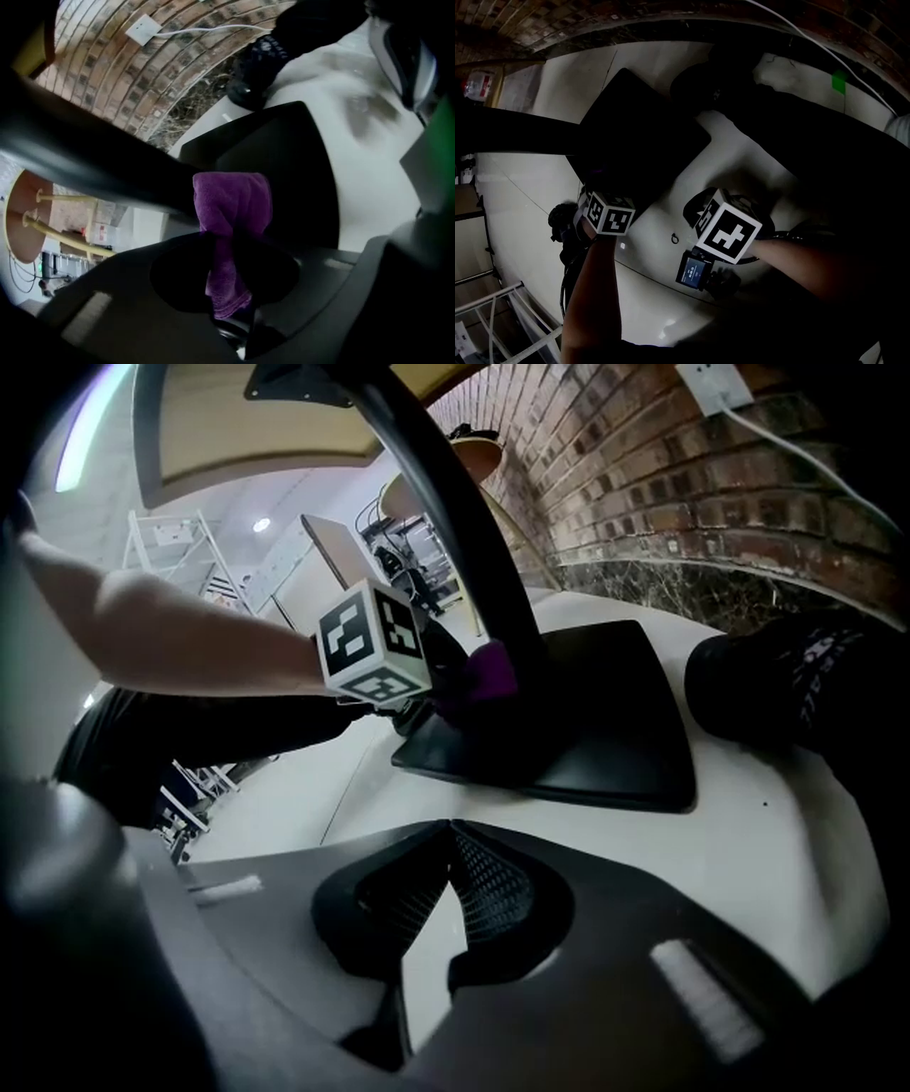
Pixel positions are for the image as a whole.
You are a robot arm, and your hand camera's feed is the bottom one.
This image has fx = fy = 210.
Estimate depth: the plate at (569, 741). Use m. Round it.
0.21

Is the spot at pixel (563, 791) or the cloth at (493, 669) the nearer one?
spot at pixel (563, 791)

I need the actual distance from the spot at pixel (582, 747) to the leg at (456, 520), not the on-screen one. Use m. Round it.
0.30

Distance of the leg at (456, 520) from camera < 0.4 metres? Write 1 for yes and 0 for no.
1

